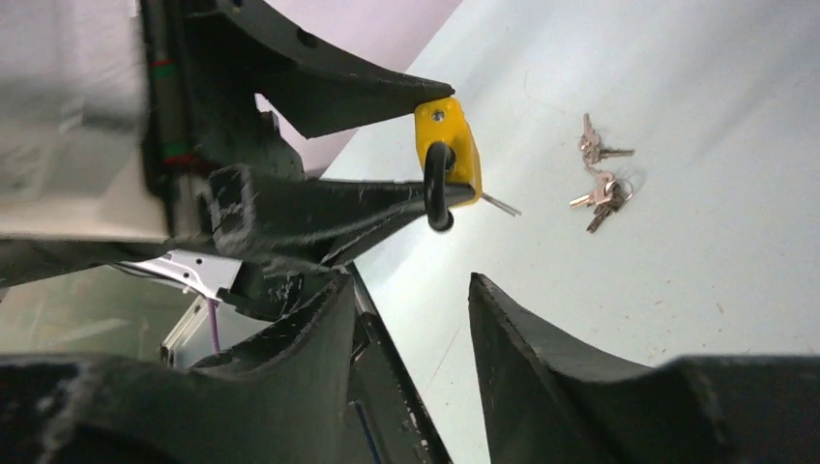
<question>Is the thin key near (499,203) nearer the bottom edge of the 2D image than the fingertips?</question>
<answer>no</answer>
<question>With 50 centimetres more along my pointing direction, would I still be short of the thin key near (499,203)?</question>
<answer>no</answer>
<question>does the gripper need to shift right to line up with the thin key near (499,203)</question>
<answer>yes</answer>
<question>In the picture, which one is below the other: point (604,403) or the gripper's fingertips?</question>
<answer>point (604,403)</answer>
